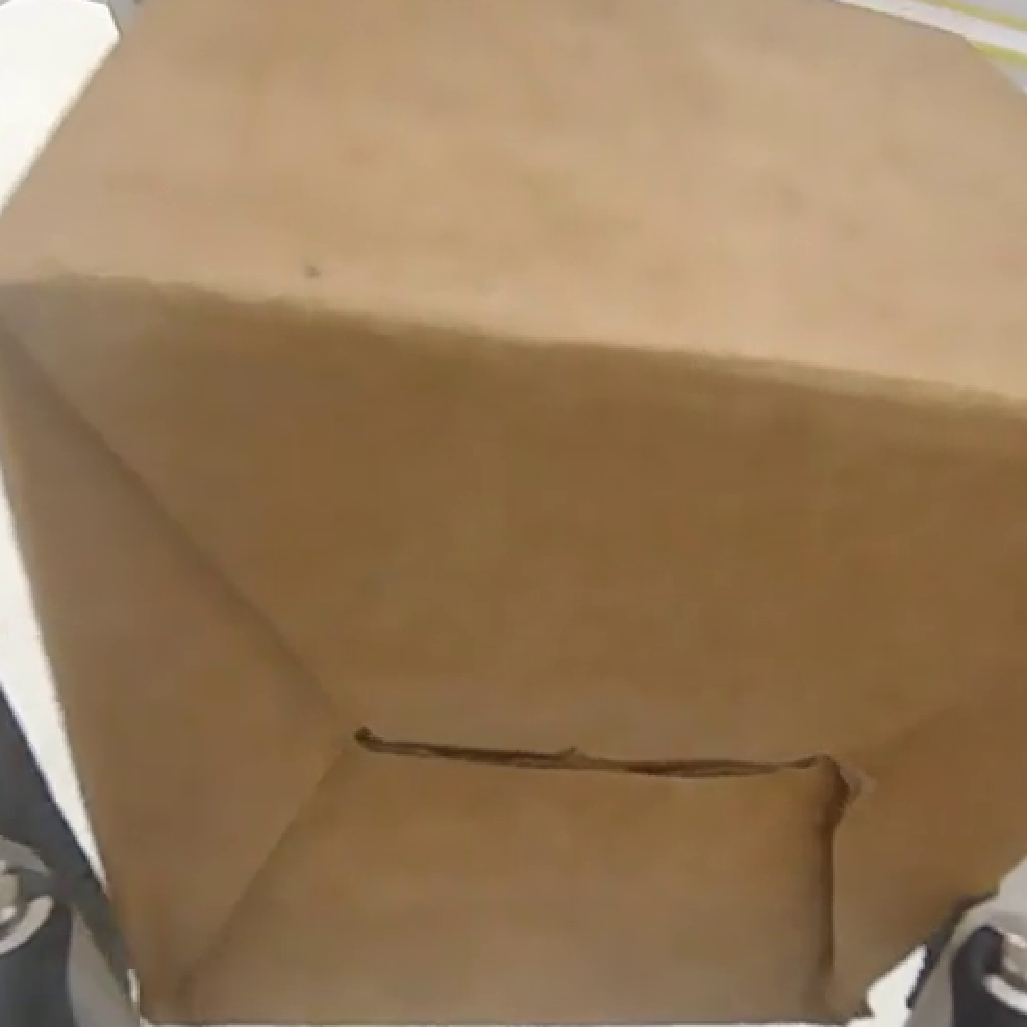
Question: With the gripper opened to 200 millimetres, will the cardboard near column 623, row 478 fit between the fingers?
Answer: yes

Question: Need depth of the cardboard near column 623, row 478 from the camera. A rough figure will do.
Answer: 6 centimetres

